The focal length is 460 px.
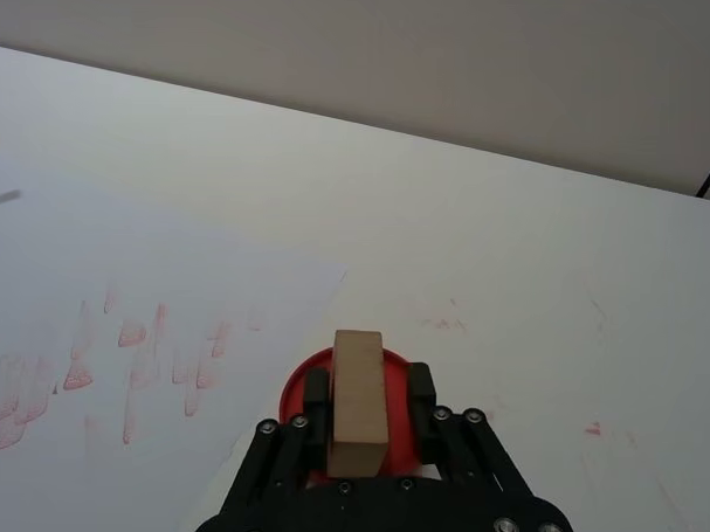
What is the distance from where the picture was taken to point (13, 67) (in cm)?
42.8

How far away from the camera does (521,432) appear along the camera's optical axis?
0.687ft

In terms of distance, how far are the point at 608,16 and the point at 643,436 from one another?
26.1 cm

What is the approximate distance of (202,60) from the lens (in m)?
0.427

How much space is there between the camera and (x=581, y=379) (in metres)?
0.229

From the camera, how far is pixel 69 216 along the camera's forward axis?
28.9cm

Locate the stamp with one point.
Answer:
(357, 401)

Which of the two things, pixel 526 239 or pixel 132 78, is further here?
pixel 132 78

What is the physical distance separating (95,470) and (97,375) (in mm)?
46

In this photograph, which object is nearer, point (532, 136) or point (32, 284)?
point (32, 284)

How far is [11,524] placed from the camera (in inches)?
6.73

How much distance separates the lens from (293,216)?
30.0cm

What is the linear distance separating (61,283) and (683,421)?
1.077 feet

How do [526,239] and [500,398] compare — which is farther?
[526,239]

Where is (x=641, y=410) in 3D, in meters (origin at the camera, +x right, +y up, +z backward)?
(0.139, -0.070, -0.219)

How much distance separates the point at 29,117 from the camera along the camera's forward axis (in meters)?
0.367

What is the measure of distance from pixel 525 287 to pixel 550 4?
0.194 m

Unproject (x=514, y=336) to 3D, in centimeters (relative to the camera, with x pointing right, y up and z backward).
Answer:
(8.5, -3.8, -24.6)
